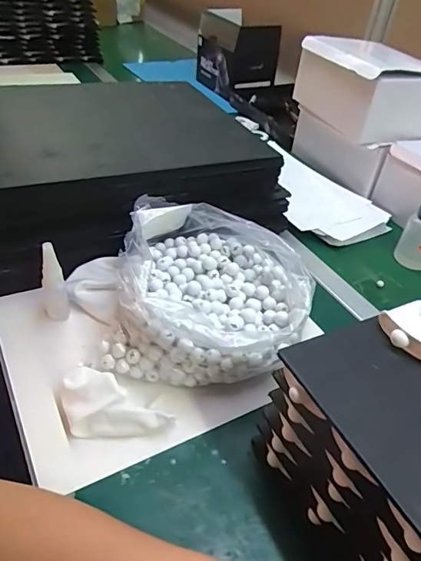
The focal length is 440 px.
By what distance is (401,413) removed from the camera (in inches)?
13.41

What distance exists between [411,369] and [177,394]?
24.1 centimetres

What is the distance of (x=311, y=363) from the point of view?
0.374 meters

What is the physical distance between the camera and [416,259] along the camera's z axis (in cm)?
72.1

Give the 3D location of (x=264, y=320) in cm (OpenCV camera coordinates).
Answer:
(6.2, 4.5, 50.3)

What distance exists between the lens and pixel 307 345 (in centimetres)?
38.8

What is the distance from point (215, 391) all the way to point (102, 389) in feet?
0.420

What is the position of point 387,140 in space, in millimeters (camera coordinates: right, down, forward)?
(328, -260, 818)

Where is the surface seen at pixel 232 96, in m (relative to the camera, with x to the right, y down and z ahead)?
(0.062, -0.517, 1.242)

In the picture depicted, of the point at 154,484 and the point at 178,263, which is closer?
the point at 154,484

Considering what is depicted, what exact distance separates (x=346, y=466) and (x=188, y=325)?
0.607ft

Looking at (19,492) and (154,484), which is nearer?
(19,492)

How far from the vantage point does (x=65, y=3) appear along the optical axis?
3.978 ft

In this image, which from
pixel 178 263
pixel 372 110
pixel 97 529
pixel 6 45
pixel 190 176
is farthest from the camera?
pixel 6 45

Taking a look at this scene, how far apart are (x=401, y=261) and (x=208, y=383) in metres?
0.432

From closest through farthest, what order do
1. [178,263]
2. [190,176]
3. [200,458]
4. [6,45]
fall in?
1. [200,458]
2. [178,263]
3. [190,176]
4. [6,45]

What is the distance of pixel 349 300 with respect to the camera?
2.186 feet

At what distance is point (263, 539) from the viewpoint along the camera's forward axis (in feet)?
1.284

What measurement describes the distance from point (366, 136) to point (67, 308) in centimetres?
59.8

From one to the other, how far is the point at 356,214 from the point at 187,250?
38.8cm

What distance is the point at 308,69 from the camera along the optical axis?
2.816 ft

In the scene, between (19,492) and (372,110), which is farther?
(372,110)

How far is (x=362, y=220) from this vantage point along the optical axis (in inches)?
31.09
